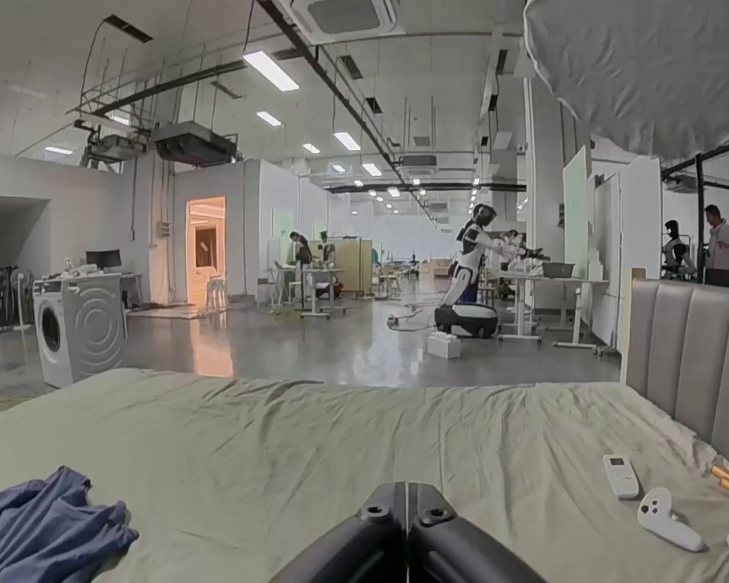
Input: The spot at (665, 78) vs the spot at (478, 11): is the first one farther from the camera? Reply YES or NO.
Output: NO
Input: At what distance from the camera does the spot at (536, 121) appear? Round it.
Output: 18 feet
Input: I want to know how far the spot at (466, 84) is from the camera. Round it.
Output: 24 feet
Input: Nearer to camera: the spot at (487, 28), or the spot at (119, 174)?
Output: the spot at (487, 28)
